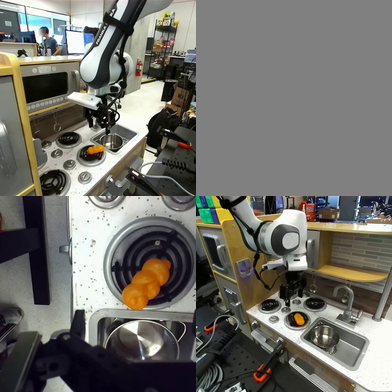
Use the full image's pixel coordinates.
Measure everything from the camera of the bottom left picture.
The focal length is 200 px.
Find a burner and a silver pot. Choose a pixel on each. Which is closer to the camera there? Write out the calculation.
Burner: at (185, 264), depth ≈ 27.5 cm
Silver pot: at (141, 340), depth ≈ 37.7 cm
Compare the depths: 27.5 < 37.7
Closer to the camera: burner
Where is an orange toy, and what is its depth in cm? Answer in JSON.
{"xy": [146, 280], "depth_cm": 25.9}
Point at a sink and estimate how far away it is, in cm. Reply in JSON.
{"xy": [166, 316], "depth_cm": 31.6}
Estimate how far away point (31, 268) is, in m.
0.893
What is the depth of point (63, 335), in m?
0.112
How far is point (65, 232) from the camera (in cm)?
85.9
